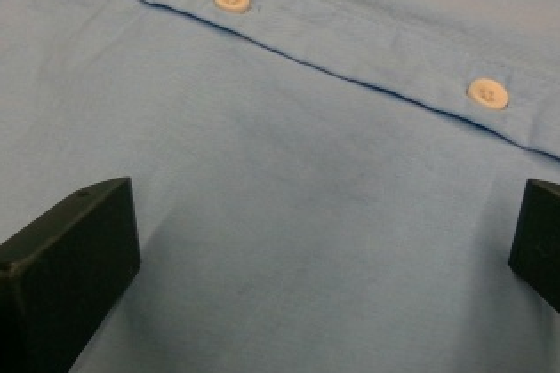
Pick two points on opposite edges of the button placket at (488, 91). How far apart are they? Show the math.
True span ≈ 1.5 cm
Edges: (470, 83), (507, 101)
Span in the image = sqrt((507 - 470)^2 + (101 - 83)^2) = 41 px
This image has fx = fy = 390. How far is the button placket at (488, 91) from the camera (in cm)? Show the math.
Depth = focal length * true span / span in the image = 390 * 1.5 / 41 = 14.3 cm
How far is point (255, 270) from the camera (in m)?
0.097
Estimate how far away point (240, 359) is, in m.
0.088
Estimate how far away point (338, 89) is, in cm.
14.4
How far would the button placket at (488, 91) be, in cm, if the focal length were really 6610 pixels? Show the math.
Depth = focal length * true span / span in the image = 6610 * 1.5 / 41 = 241.8 cm
